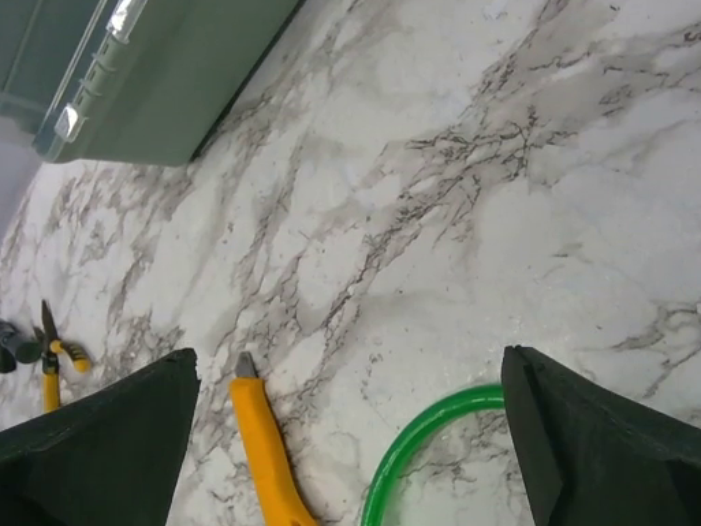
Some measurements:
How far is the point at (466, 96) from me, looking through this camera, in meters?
Looks like 0.29 meters.
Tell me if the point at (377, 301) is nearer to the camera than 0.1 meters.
Nope.
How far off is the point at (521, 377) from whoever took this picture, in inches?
5 inches.
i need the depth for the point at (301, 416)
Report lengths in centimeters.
36 centimeters, roughly.
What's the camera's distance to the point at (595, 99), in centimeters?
Maybe 25 centimeters.
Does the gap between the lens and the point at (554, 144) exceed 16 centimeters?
Yep.
